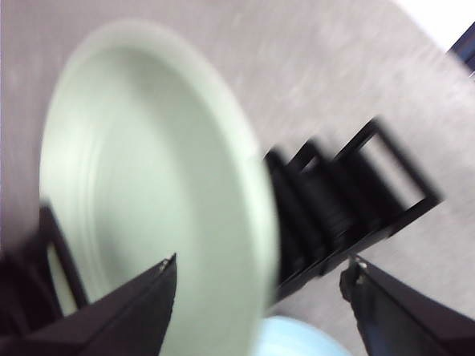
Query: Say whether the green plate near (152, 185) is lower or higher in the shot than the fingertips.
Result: The green plate near (152, 185) is higher in the shot.
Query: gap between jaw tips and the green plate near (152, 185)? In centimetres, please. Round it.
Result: Distance from the fingertips to the green plate near (152, 185): 11 centimeters.
